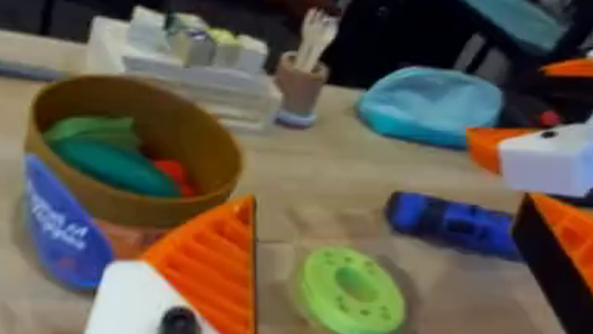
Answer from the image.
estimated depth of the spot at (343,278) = 47 centimeters
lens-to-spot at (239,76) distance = 61 centimeters
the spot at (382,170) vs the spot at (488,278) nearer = The spot at (488,278)
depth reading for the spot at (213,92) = 59 centimeters
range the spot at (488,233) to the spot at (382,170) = 15 centimeters
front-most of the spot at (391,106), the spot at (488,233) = The spot at (488,233)
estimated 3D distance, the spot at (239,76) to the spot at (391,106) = 25 centimeters
